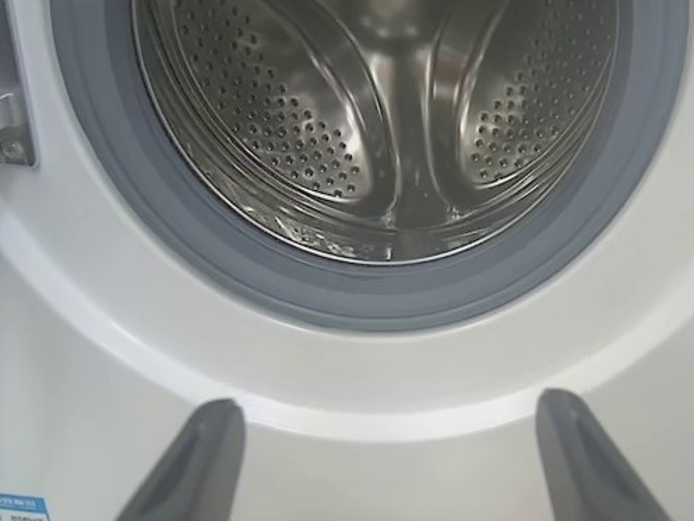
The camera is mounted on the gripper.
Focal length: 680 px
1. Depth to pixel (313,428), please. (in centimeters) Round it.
47 centimeters.
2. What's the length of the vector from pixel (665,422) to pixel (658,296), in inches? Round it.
4 inches.
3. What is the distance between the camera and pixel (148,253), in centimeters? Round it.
44 centimeters.
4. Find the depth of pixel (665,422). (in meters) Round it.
0.44 meters.
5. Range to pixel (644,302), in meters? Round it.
0.42 meters.
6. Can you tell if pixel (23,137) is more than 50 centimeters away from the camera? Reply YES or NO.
NO.
